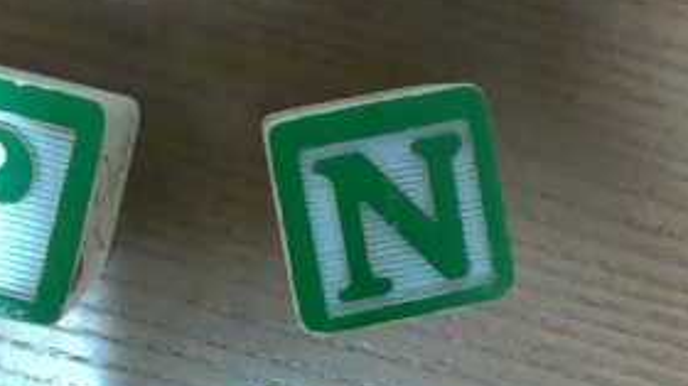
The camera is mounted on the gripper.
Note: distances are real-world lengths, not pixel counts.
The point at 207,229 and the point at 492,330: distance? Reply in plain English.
A string stretched from the point at 207,229 to the point at 492,330 would measure 5.2 cm.
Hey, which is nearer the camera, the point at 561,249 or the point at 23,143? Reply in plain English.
In the comparison between the point at 561,249 and the point at 23,143, the closer to the camera is the point at 23,143.
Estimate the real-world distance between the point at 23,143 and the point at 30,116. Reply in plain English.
The distance of the point at 23,143 from the point at 30,116 is about 0.4 cm.
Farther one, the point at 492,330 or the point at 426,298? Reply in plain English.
Of the point at 492,330 and the point at 426,298, the one sitting further away is the point at 492,330.
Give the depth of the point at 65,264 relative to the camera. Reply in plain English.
Looking through the camera, the point at 65,264 is about 10.0 cm away.
